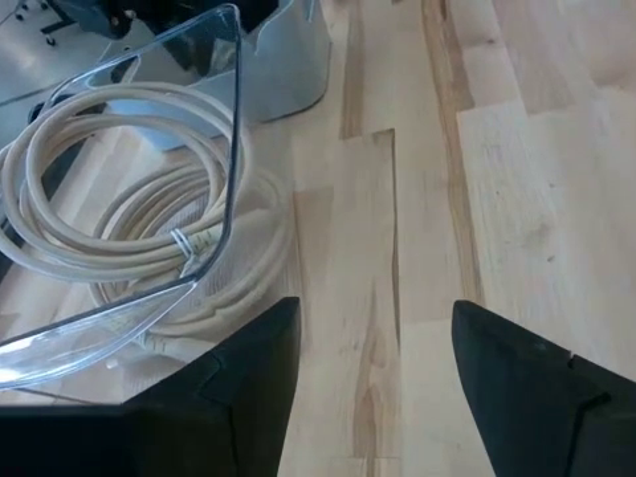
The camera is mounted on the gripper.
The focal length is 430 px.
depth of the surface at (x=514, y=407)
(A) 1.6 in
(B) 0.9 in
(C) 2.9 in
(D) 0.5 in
C
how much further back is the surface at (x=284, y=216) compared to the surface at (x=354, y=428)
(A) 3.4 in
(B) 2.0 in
A
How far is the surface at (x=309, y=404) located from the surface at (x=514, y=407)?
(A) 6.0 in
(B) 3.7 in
A
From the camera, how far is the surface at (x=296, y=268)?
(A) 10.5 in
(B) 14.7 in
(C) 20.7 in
A
